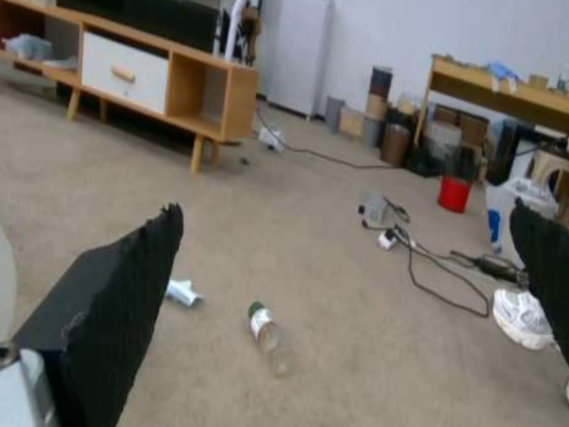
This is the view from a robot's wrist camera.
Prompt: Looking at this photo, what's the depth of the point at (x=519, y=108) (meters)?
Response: 3.45

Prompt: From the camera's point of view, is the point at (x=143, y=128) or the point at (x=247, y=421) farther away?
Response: point at (x=143, y=128)

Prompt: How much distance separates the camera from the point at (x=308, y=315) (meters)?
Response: 1.06

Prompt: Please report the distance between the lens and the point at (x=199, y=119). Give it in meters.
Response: 1.99

